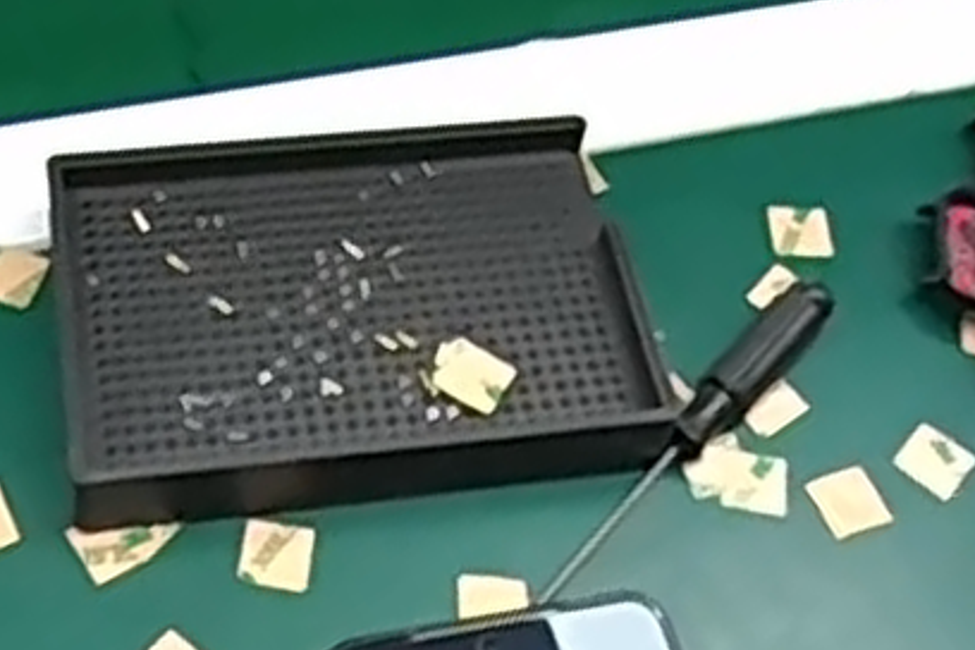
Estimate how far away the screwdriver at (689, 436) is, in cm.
38.1
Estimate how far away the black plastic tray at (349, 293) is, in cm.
39.0
